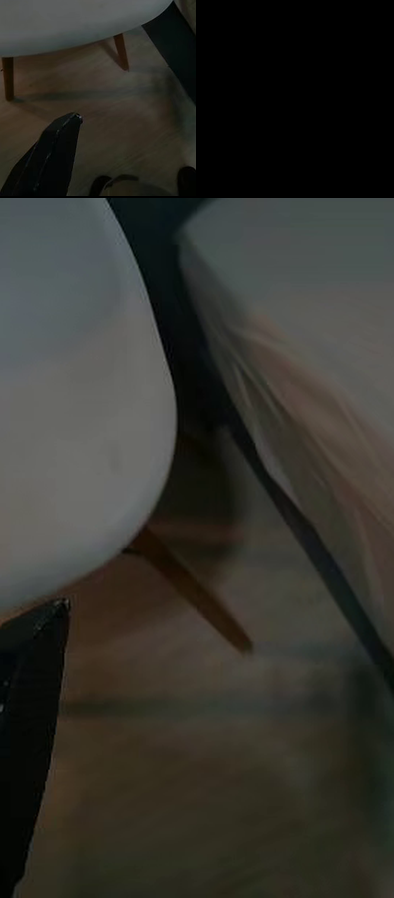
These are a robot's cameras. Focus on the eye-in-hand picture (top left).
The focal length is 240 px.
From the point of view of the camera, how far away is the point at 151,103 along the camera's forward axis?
2.499 ft

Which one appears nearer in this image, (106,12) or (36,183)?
(36,183)

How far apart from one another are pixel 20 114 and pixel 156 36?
49.0cm

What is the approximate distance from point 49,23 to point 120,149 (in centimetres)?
46.2

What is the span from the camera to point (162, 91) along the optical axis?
0.778 meters

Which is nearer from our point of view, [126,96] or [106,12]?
[106,12]

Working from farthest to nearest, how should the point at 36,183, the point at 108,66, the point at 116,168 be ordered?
the point at 108,66, the point at 116,168, the point at 36,183

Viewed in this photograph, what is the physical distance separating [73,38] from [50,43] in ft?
0.114

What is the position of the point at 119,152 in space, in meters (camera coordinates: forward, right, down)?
(0.704, 0.063, 0.161)

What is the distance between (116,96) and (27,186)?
0.694 metres

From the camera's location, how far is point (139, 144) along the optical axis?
716mm

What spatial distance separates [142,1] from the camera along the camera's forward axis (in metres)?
0.380

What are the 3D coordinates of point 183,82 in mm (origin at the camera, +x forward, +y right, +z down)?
(773, 287, -53)

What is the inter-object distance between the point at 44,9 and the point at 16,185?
32.8 centimetres

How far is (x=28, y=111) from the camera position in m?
0.723

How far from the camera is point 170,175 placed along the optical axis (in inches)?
27.33

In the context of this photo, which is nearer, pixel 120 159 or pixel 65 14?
pixel 65 14

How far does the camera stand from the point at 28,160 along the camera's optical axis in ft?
0.251

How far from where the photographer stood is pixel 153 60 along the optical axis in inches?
31.93

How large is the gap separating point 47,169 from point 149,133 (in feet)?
2.238

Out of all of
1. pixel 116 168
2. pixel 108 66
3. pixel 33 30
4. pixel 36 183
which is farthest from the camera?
pixel 108 66

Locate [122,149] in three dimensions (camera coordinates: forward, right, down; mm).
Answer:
(708, 73, 151)

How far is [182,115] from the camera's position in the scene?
75.8 cm
